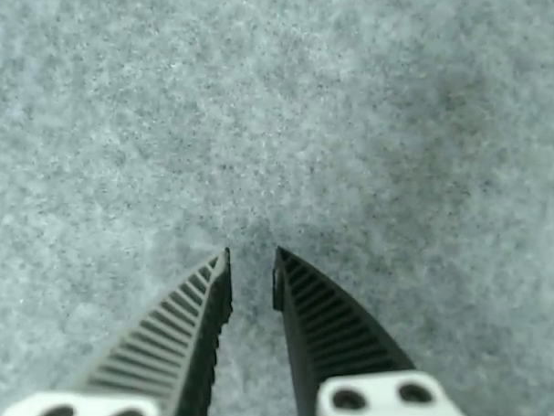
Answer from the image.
Estimate the distance that separates point <433, 197> and point <541, 195>.
A: 3.3 in
B: 1.5 in
Answer: B
What's the as-the-crow-flies distance from point <191, 178> to point <513, 187>?
A: 2.2 in
B: 4.5 in
C: 18.0 in
D: 9.0 in
Answer: B
Checking: how far is point <178, 160> from my camera right now?
A: 36.5 in
B: 10.4 in
C: 19.5 in
D: 5.5 in
Answer: D
What depth does the camera see point <369, 44> at?
A: 10.5 in
B: 5.6 in
Answer: B
